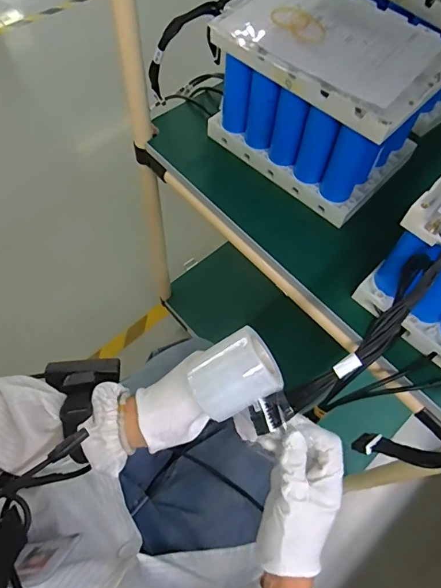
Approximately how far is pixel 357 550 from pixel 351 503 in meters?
0.11

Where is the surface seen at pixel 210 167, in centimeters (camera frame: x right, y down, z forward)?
(-1.5, -18.3, 61.5)

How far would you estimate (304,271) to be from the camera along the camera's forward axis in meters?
0.55

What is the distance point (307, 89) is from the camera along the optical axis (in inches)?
17.39

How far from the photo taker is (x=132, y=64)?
1.738ft

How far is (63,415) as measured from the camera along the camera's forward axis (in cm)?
38.7

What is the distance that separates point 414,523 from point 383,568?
146 millimetres

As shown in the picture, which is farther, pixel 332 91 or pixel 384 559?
pixel 384 559

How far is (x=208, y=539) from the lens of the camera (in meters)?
0.51

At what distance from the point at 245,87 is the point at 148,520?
1.746 ft

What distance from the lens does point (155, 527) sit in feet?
1.70

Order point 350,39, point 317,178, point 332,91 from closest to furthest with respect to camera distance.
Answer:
point 332,91 < point 350,39 < point 317,178

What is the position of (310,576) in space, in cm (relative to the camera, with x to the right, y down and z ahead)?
(7.2, 22.6, 35.7)

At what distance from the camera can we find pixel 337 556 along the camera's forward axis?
3.264 feet

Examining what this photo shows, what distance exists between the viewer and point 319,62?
0.45 meters

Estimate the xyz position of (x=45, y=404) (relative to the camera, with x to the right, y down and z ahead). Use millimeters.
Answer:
(-155, 98, 387)

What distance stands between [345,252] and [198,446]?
32.7 cm

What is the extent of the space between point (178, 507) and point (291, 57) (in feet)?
1.76

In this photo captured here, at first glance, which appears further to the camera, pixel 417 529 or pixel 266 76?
pixel 417 529

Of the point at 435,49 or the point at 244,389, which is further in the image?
the point at 435,49

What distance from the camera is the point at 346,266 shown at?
0.53 m

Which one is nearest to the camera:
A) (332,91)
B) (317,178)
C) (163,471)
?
(332,91)

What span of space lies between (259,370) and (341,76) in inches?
12.18
